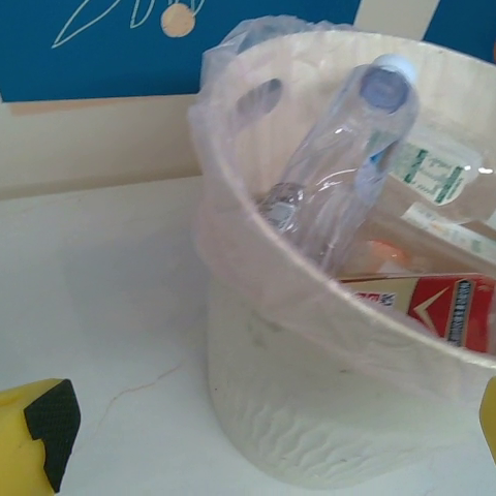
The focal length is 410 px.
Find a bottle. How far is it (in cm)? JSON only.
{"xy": [327, 191], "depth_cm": 27.2}
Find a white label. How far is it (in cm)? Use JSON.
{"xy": [485, 248], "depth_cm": 26.1}
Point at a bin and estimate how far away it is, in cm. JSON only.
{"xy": [334, 395], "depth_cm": 18.7}
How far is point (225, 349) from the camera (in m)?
0.261
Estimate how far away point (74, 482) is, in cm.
33.3
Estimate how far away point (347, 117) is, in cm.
26.4
